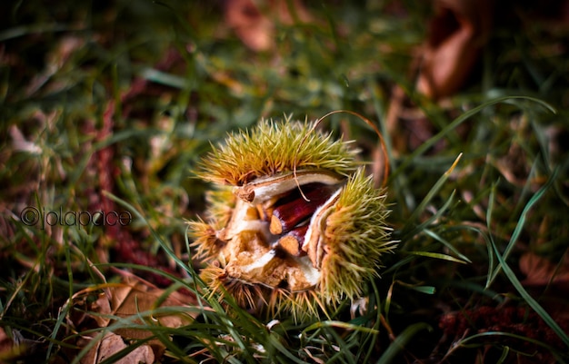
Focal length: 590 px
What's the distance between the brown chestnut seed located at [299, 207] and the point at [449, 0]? 5.6 inches
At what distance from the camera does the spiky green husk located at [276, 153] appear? 7.9 inches
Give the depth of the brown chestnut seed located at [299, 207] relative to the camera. 8.2 inches
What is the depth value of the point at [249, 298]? 8.3 inches
